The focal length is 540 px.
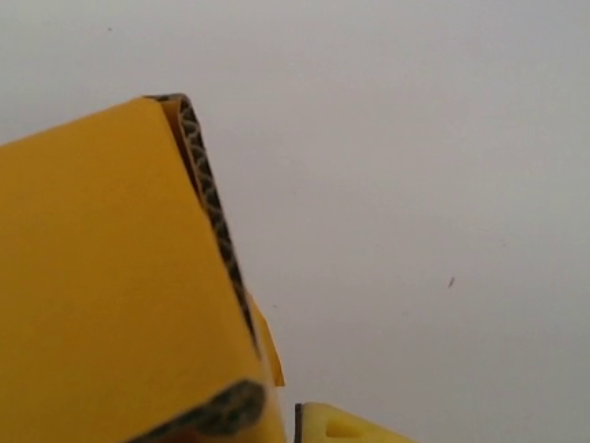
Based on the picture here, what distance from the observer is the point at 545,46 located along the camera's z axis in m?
0.341

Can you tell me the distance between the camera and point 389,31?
0.329 m

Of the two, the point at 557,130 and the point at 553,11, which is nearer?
the point at 557,130

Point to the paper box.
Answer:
(36, 319)

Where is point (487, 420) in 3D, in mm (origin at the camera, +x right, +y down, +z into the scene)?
(79, 81, 218)

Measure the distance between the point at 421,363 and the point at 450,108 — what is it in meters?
0.149

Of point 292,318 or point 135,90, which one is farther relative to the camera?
point 135,90

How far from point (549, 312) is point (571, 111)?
133mm

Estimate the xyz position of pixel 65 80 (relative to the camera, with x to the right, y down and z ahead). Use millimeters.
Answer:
(-119, -73, 278)

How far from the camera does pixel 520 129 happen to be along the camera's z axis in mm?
303

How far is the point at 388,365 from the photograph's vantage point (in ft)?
0.736

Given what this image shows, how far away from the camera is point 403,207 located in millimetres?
266

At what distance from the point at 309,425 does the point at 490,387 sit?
0.555ft

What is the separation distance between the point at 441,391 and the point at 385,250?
0.220 ft

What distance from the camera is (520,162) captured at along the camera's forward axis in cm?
29.0

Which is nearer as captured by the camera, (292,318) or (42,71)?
(292,318)

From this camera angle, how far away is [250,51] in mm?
305

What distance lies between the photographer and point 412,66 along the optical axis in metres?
0.316
